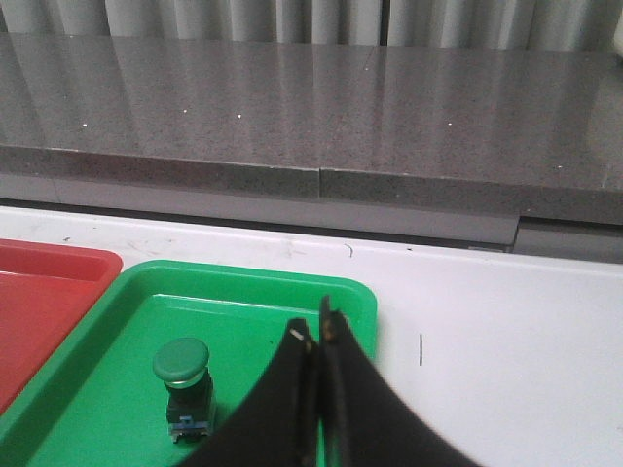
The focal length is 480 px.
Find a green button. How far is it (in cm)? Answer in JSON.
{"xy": [180, 359], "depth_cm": 32.8}
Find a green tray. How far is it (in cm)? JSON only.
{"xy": [91, 408], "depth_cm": 38.2}
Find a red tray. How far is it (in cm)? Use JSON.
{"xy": [51, 282], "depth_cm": 51.9}
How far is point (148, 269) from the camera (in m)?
0.492
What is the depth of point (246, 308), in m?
0.484
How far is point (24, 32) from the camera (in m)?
1.255
